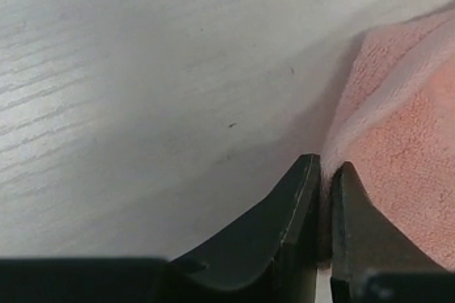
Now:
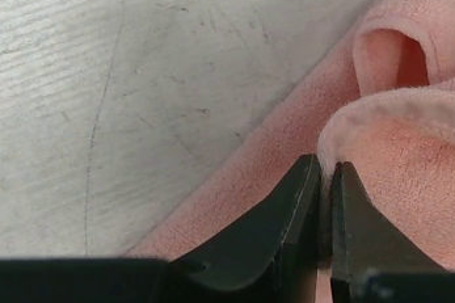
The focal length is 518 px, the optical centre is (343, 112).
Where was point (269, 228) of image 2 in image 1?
on the gripper
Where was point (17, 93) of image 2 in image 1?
out of view
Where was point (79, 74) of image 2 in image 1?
out of view
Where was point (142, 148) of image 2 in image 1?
out of view
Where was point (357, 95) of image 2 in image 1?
out of view
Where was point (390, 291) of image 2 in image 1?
on the gripper
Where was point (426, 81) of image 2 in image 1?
out of view
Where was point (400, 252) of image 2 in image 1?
on the gripper
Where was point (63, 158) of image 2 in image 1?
out of view
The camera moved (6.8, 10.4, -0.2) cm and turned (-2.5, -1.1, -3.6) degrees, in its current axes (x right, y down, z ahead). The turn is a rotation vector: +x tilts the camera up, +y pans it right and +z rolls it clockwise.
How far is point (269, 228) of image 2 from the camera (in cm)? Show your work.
In image 1: it moves with the camera, so can't triangulate
Depth by eye ≈ 9.2 cm
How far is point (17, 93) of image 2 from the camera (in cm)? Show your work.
In image 1: out of view, so can't triangulate
Depth by eye ≈ 17.9 cm
